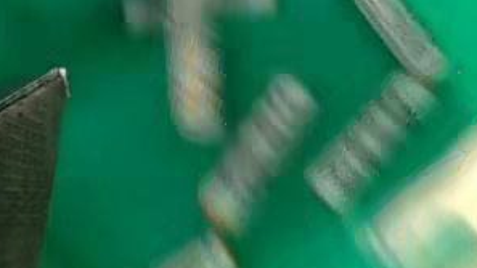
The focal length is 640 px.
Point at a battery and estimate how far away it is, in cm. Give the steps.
Location: (273, 129)
Endpoints: (213, 224), (301, 84)
Span in the image = √((301 − 213)² + (224 − 84)²) = 165 px
Real span ≈ 5.2 cm
Distance from the camera = focal length × real span / span in the image = 640 × 5.2 / 165 = 20.2 cm
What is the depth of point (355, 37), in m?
0.209
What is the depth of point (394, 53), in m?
0.206
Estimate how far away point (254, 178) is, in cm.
19.3
